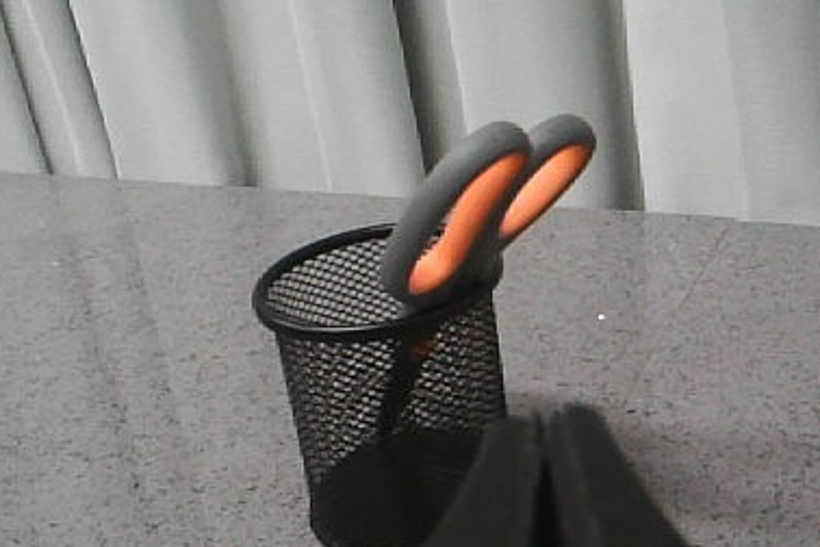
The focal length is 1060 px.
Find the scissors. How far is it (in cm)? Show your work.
Position in the image: (500, 181)
Edge pixels: (397, 299), (552, 117)
Size in the image = sqrt((552 - 397)^2 + (299 - 117)^2) = 239 px
Physical size ≈ 7.4 cm
Depth = focal length * physical size / size in the image = 1060 * 7.4 / 239 = 32.8 cm
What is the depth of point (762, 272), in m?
0.566
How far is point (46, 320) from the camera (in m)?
0.600
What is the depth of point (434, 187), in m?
0.304
